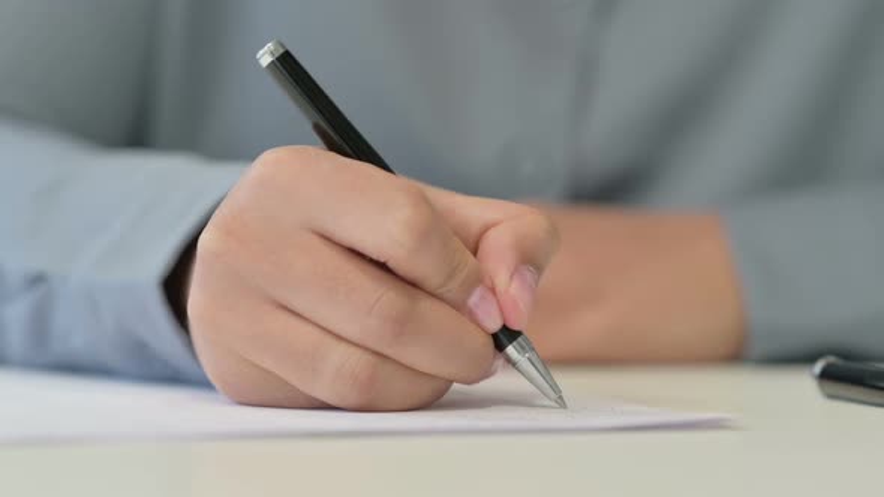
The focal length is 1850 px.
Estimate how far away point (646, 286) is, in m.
0.736
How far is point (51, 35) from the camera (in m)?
0.758
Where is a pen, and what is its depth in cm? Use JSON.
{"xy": [364, 151], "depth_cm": 51.3}
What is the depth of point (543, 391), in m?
0.524
